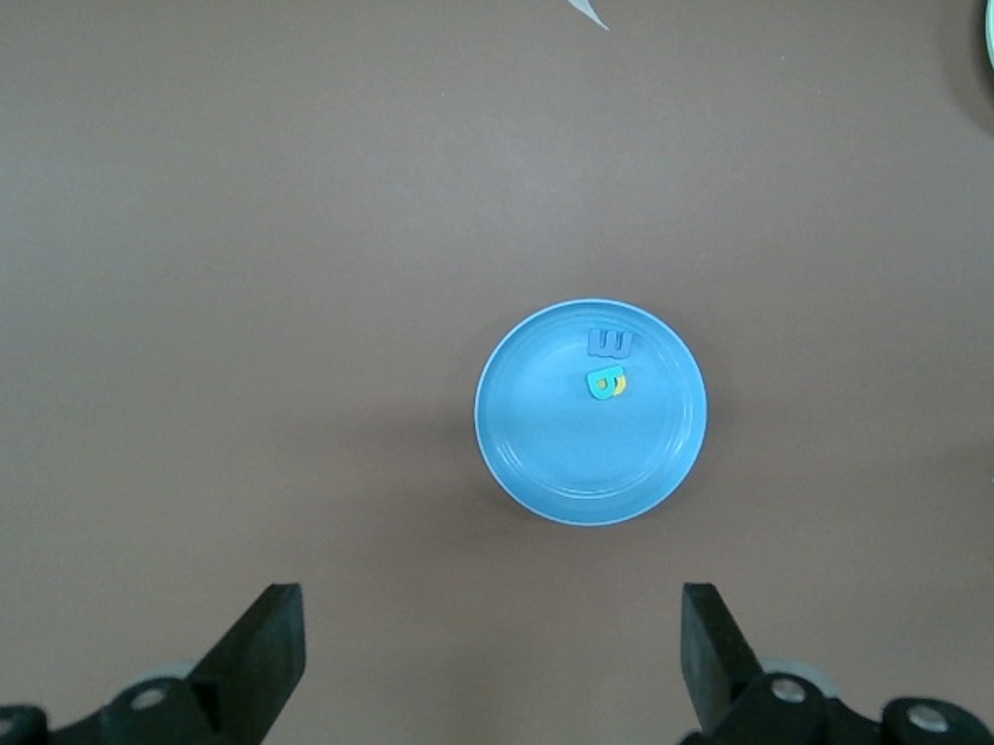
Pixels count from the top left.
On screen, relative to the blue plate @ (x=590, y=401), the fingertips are lower.
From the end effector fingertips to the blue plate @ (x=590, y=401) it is 40.5 cm.
